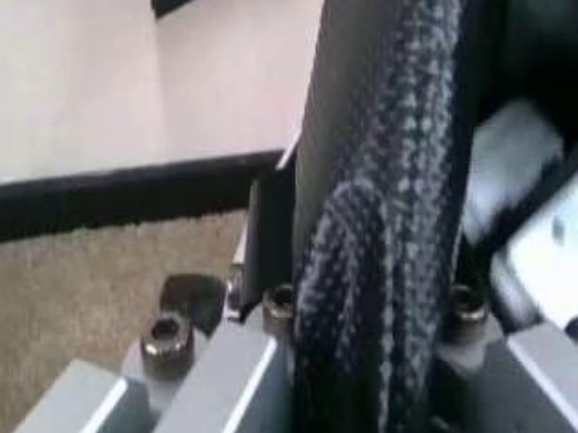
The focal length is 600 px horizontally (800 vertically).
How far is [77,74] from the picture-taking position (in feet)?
1.522

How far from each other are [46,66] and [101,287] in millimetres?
153

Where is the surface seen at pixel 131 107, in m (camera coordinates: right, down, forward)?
(-0.133, -0.069, 0.497)

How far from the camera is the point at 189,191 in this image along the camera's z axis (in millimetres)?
558

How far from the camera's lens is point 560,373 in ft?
0.258

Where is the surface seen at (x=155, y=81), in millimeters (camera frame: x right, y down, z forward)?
(-111, -84, 489)

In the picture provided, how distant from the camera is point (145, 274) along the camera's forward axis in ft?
1.763

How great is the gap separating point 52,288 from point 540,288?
0.459m

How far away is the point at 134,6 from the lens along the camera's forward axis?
444 mm

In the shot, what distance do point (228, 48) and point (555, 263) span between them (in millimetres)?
374

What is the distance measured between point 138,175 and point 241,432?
47.9 centimetres

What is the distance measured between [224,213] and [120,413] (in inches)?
19.68

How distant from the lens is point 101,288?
52.4 cm

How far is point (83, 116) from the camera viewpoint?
1.606 feet

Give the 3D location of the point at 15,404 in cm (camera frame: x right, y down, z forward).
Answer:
(-21.1, 10.8, 46.4)

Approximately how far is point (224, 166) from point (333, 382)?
472 millimetres

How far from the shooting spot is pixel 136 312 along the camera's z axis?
20.39 inches

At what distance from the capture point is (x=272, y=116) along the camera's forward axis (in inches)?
20.98
